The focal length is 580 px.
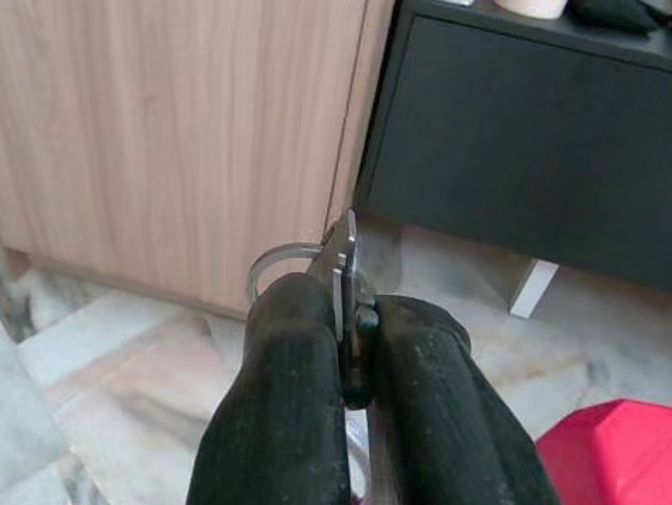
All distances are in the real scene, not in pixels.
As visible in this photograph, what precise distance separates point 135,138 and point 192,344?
374 mm

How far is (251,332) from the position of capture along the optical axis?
3.29 inches

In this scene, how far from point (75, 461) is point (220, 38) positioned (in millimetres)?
596

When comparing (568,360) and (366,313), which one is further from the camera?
(568,360)

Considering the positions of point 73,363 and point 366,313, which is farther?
point 73,363

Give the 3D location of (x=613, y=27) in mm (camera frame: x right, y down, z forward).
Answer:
(349, -283, 745)

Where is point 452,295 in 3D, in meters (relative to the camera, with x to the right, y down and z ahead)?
(0.231, 0.087, 1.148)

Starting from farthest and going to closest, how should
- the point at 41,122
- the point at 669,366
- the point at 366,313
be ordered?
the point at 669,366, the point at 41,122, the point at 366,313

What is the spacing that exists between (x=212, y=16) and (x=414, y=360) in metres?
0.608

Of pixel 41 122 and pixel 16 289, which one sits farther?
pixel 16 289

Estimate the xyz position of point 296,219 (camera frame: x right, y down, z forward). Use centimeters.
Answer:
(-5.4, -4.3, 76.3)

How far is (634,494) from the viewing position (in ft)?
1.277

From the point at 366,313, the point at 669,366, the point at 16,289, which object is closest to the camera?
the point at 366,313

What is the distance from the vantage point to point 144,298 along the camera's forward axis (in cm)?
100.3

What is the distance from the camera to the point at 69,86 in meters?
0.698

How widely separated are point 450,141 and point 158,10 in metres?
0.423

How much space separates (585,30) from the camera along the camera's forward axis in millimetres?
720

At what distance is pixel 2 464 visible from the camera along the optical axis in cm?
74.8

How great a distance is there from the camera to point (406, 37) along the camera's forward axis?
73.5 cm

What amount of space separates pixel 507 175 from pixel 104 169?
0.570 meters

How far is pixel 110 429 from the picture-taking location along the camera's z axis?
2.669 ft

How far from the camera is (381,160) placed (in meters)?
0.865

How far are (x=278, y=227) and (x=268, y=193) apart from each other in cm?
5.6
